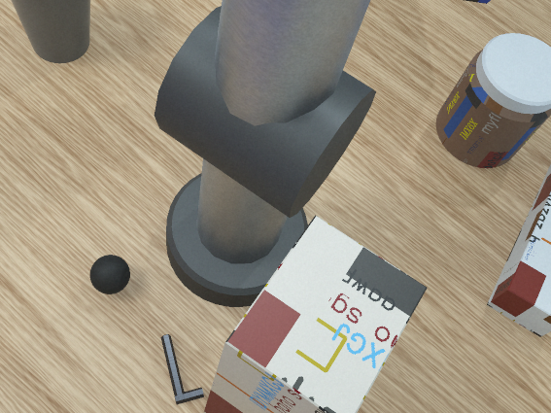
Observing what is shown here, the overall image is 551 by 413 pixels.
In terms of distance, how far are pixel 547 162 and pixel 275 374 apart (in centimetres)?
41.7

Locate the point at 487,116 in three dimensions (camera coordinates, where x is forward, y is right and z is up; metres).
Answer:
(0.528, 0.169, 0.072)

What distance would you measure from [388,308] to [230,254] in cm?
17.5

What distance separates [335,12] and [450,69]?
41.2 centimetres

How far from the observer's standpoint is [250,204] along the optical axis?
394 mm

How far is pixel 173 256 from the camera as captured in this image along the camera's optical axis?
479 millimetres

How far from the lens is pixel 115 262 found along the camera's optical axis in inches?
18.64

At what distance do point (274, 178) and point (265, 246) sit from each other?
0.142m

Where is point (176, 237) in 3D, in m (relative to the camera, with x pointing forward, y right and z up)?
(0.481, -0.072, -0.023)

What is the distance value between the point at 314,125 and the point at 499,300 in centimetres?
27.8

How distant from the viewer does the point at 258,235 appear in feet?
1.432

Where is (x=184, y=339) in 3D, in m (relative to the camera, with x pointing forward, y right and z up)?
(0.484, -0.067, -0.098)

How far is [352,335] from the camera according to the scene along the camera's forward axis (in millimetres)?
303

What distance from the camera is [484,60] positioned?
51.7 cm

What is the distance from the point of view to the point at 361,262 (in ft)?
1.051

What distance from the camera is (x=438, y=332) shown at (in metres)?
0.516

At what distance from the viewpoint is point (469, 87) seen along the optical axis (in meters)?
0.532
